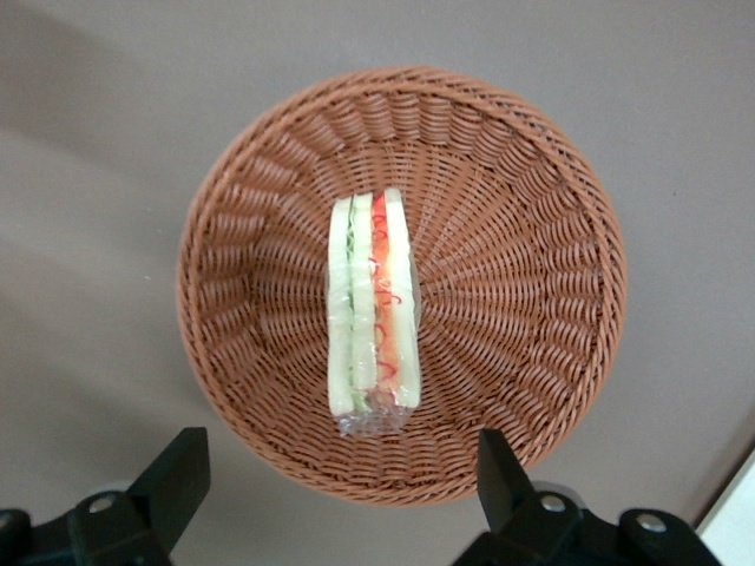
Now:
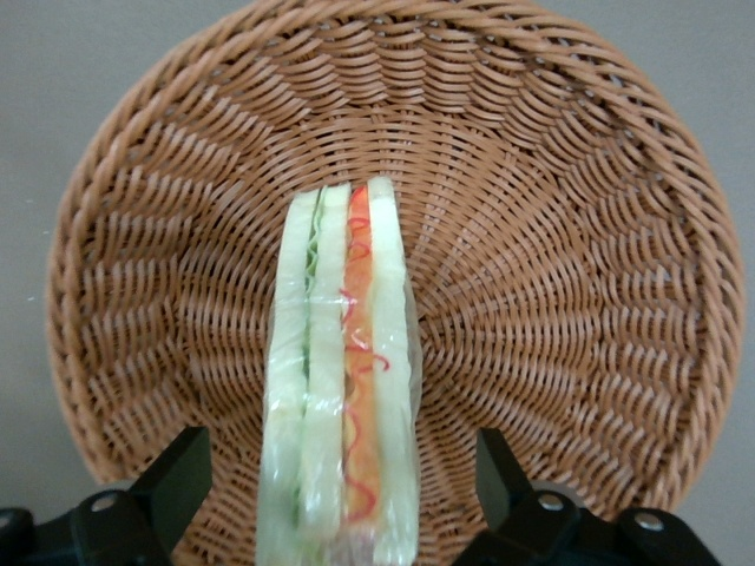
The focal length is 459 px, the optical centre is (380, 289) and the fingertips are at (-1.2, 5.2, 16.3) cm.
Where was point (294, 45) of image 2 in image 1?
[338, 108]
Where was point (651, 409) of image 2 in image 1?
[576, 340]
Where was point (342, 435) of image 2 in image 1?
[375, 338]
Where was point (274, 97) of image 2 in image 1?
[322, 138]
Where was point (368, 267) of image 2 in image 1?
[387, 244]
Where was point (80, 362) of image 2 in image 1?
[198, 312]
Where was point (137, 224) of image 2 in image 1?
[232, 222]
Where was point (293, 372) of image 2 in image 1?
[343, 305]
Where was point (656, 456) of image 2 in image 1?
[578, 370]
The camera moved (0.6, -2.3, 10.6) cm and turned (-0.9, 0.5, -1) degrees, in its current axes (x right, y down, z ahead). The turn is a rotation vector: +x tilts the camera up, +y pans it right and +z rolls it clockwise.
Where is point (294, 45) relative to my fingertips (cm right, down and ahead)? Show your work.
Same point in image 1: (338, 108)
Lens distortion: small
Without the rotation = (338, 108) rotated by (0.9, -0.5, 1) degrees = (337, 99)
Disparity in y = 99 - 45 = 54 px
Pixels from centre = 99 - 289 = -190 px
Depth = (focal length * move down - pixels from centre * move ahead) / disparity = (459 * (-2.3) - (-190) * 10.6) / 54 = (-1055.7 - (-2014)) / 54 = 958.3 / 54 = 17.7 cm
Right of the camera = (x - centre x) * depth / focal length = (294 - 380) * 17.7 / 459 = -3.3 cm
Down from the camera = (y - centre y) * depth / focal length = (45 - 289) * 17.7 / 459 = -9.4 cm
From the fingertips = (right, down, depth) - fingertips = (-3.3, -9.4, 17.7) - (-1.2, 5.2, 16.3) = (-2.1, -14.6, 1.4) cm
Would closing now pinch that exact spot? no
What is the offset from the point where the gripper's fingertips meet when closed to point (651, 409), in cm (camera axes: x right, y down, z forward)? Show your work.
Same point in image 1: (576, 340)
Lens distortion: small
Without the rotation = (576, 340) rotated by (0.9, -0.5, 1) degrees = (570, 336)
Disparity in x = 570 - 651 = -81 px
Pixels from centre = 570 - 380 = 190 px
Depth = (focal length * move right - pixels from centre * move ahead) / disparity = (459 * 0.6 - 190 * 10.6) / (-81) = (275.4 - 2014) / (-81) = -1738.6 / (-81) = 21.5 cm
Right of the camera = (x - centre x) * depth / focal length = (651 - 380) * 21.5 / 459 = 12.7 cm
Down from the camera = (y - centre y) * depth / focal length = (409 - 289) * 21.5 / 459 = 5.6 cm
From the fingertips = (right, down, depth) - fingertips = (12.7, 5.6, 21.5) - (-1.2, 5.2, 16.3) = (13.9, 0.4, 5.2) cm
Would closing now pinch that exact spot? no
